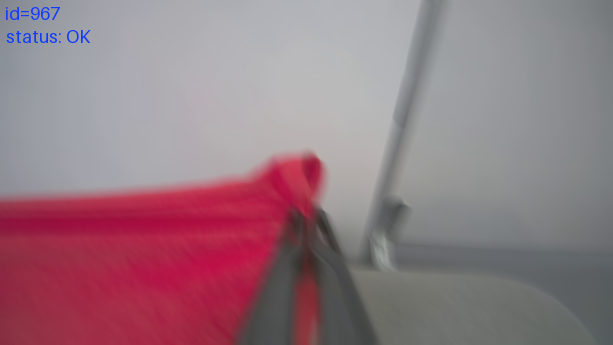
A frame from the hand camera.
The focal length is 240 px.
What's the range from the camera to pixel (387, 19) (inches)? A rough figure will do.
approximately 9 in
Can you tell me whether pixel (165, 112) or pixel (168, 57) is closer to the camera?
pixel (168, 57)
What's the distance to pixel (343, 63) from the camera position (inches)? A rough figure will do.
approximately 10 in
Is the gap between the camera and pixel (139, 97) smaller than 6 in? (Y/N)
N
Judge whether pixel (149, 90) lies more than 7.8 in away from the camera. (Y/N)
Y
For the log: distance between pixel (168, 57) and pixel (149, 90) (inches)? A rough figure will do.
approximately 2 in
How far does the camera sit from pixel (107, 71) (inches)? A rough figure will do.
approximately 11 in
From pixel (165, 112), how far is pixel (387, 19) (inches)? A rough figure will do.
approximately 11 in
